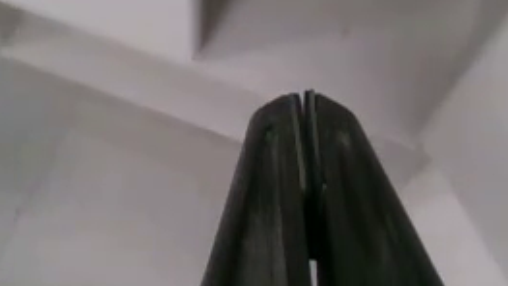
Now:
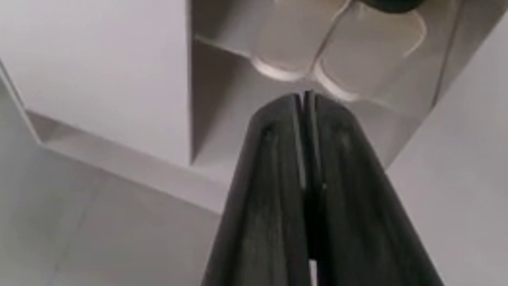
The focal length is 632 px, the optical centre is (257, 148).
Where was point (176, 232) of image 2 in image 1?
[170, 171]
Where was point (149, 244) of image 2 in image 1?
[136, 186]
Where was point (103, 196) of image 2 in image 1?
[78, 127]
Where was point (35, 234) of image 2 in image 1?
out of view
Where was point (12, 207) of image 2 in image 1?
out of view
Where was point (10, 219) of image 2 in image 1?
out of view
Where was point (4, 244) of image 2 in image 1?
out of view
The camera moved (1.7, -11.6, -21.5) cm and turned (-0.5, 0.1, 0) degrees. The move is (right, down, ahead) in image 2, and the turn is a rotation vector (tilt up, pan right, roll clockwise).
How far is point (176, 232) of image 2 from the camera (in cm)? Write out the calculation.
Same point in image 1: (170, 171)
Lens distortion: small
Without the rotation = (170, 171) rotated by (0.5, -0.1, 0) degrees = (169, 165)
Parallax in y = 165 - 232 = -67 px
Pixels from centre = 165 - 148 = 17 px
Depth = (focal length · move down - pixels from centre · move ahead) / parallax = (632 · (-11.6) - 17 · (-21.5)) / (-67) = (-7331.2 - (-365.5)) / (-67) = -6965.7 / (-67) = 104.0 cm
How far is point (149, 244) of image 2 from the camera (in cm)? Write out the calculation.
Same point in image 1: (136, 186)
Lens distortion: small
Without the rotation = (136, 186) rotated by (0.5, -0.1, 0) degrees = (135, 180)
Parallax in y = 180 - 244 = -64 px
Pixels from centre = 180 - 148 = 32 px
Depth = (focal length · move down - pixels from centre · move ahead) / parallax = (632 · (-11.6) - 32 · (-21.5)) / (-64) = (-7331.2 - (-688)) / (-64) = -6643.2 / (-64) = 103.8 cm
